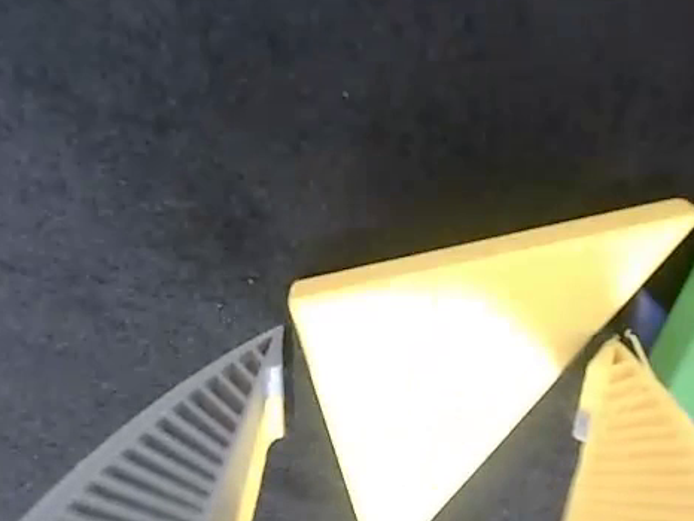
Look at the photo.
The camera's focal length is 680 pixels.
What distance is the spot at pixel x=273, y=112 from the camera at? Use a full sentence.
In camera coordinates, the spot at pixel x=273, y=112 has a depth of 10.5 cm.
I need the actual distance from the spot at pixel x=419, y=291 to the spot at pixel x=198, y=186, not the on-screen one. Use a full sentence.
Measured point to point, the spot at pixel x=419, y=291 and the spot at pixel x=198, y=186 are 4.0 cm apart.
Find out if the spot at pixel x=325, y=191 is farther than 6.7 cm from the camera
Yep.
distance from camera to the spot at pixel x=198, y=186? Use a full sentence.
The spot at pixel x=198, y=186 appears at a camera distance of 11.0 cm.
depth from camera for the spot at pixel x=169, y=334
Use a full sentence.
The range from the camera to the spot at pixel x=169, y=334 is 12.3 cm.
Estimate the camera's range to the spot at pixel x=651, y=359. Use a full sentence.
The camera sees the spot at pixel x=651, y=359 at a depth of 11.9 cm.
